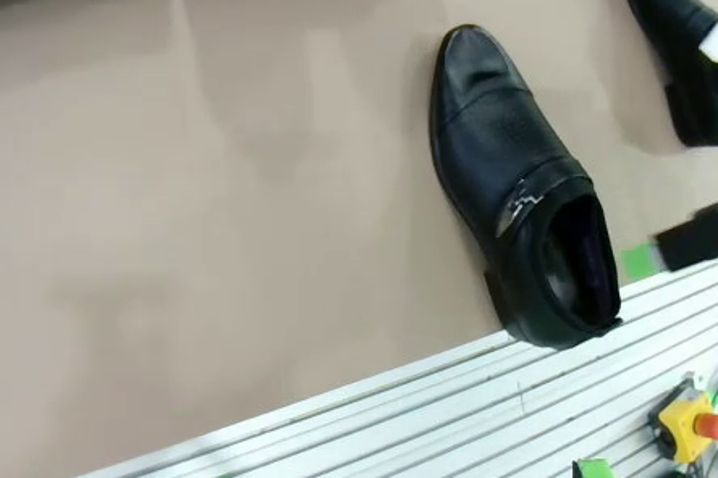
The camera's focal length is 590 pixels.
Q1. In this image, is the black shoe @ [521, 192] narrower than 20 centimeters?
A1. yep

Q2. Looking at this photo, what's the depth of the black shoe @ [521, 192]? Measure in centimeters. Reply in plain English.
A2. The scene depth at the black shoe @ [521, 192] is 41.8 centimeters.

